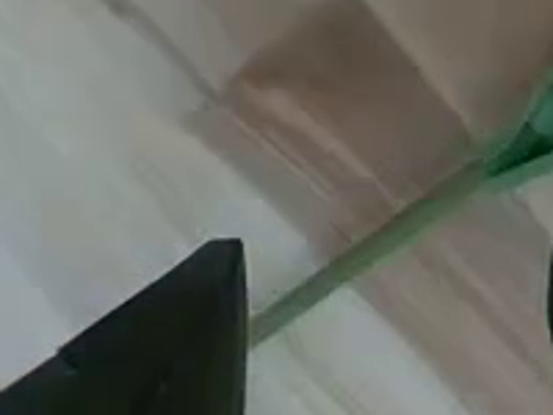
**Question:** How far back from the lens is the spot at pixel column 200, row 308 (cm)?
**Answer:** Its depth is about 8.7 cm.

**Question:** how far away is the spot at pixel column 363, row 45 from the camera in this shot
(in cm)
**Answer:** The spot at pixel column 363, row 45 sits about 15.0 cm away.

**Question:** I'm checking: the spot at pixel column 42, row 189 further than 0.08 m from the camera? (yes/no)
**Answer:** Yes.

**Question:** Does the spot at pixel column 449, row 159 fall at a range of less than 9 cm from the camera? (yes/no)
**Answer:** No.

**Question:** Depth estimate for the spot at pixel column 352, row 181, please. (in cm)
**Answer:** Its depth is about 15.9 cm.

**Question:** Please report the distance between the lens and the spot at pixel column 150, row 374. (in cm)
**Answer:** I'd say 7.3 cm.

